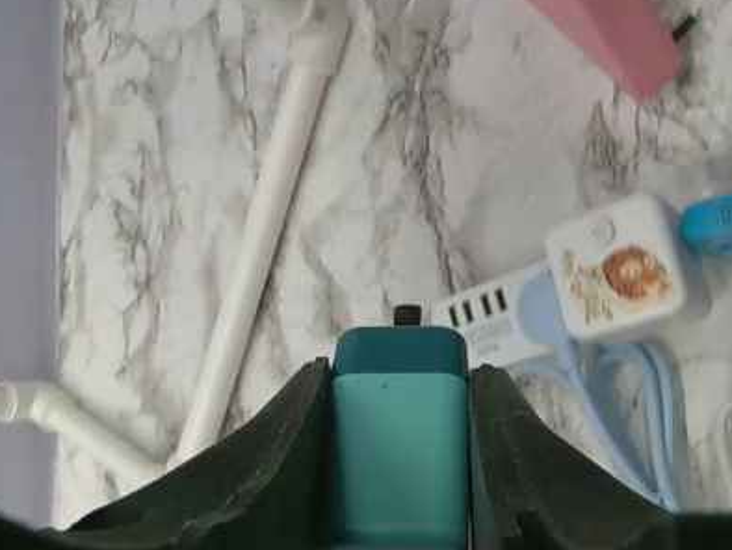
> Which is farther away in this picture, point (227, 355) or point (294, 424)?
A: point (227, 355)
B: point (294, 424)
A
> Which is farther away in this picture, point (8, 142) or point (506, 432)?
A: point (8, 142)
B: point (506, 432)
A
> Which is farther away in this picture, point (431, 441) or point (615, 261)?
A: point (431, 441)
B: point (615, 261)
B
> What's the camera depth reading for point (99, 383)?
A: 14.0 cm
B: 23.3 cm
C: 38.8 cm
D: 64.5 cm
D
